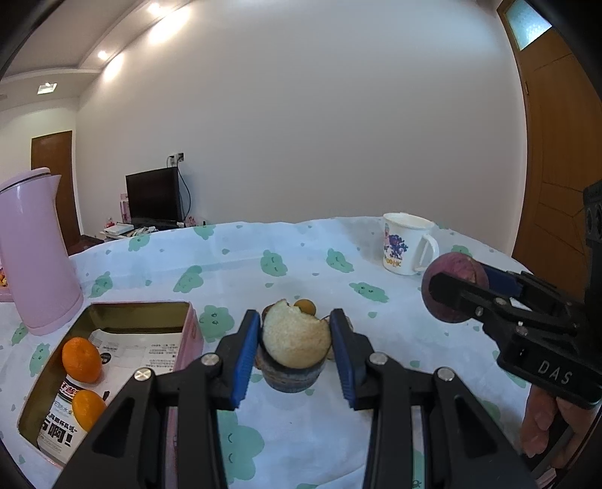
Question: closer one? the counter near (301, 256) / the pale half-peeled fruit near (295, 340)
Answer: the pale half-peeled fruit

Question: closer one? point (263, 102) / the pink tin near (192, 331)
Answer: the pink tin near (192, 331)

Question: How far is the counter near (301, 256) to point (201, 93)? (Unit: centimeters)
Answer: approximately 168.8 cm

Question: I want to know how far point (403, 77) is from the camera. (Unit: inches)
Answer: approximately 36.0 in

